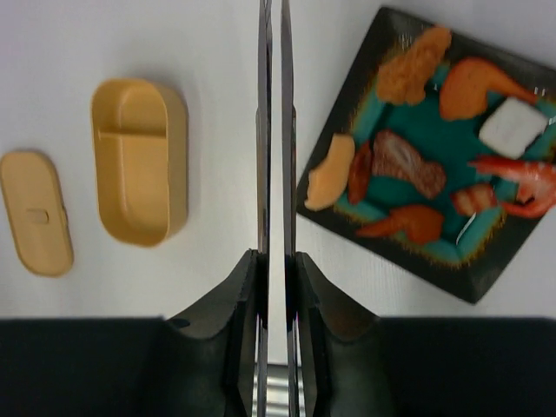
Give the 3D coordinates of the food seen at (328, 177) relative to the camera origin, in millimetres, with the axis convention x forward, y left, z up. Answer: 334, -46, 34
position of the lid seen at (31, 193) wrt camera, x forward, y left, z up, units millimetres? Answer: 485, 360, 27
